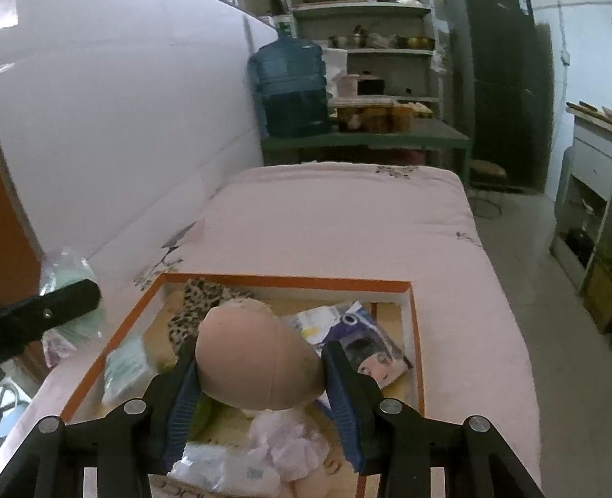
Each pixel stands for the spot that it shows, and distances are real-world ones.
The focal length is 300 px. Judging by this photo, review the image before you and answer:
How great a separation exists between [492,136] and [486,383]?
2071 mm

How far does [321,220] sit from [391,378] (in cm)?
32.8

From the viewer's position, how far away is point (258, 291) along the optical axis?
0.333 m

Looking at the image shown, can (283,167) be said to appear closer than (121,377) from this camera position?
No

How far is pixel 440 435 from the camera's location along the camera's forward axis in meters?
0.066

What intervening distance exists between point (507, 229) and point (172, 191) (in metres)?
1.661

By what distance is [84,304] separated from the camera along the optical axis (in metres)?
0.130

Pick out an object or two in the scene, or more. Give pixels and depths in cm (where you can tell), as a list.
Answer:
- pale dress [301, 453]: 16.2 cm
- blue water jug [290, 83]
- pink bedcover [345, 227]: 47.5 cm
- leopard-print cloth [200, 305]
- dark fridge [504, 78]
- printed packet [357, 337]: 21.6 cm

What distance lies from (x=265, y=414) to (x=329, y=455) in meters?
0.060

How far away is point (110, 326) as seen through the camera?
0.318m

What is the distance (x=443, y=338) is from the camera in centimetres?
27.6

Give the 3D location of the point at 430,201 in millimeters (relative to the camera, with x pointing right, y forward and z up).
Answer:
(230, 527, 89)

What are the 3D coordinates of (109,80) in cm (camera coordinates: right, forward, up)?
(-29.6, 35.4, 27.7)

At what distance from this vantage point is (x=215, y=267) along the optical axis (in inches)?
16.13

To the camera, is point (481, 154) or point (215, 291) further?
point (481, 154)

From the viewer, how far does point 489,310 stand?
0.299m

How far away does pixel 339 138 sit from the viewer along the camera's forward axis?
107.2cm

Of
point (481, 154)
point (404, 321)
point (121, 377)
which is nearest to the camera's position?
point (121, 377)
